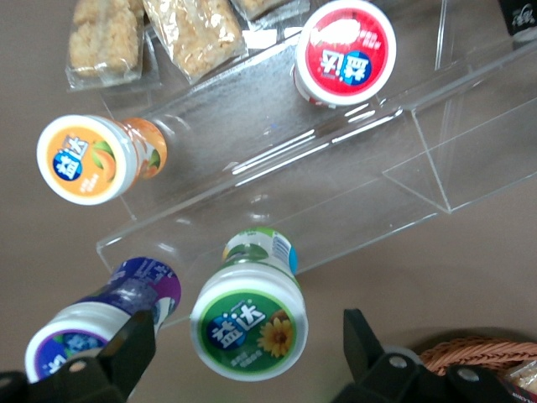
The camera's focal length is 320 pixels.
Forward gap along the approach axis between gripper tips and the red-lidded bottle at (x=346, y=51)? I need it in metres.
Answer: Something like 0.039 metres.
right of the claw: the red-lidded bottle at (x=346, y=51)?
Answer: yes
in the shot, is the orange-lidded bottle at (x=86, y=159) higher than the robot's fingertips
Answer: Yes.
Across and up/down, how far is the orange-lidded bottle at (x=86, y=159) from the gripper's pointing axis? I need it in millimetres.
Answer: You'd move 102 millimetres left and 74 millimetres up.
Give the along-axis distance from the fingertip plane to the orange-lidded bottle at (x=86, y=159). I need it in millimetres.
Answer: I'd say 47 millimetres.
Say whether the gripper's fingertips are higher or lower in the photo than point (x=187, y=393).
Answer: The gripper's fingertips are higher in the photo.
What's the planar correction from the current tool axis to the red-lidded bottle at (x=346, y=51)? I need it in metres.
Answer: Go 0.050 metres right and 0.132 metres up.
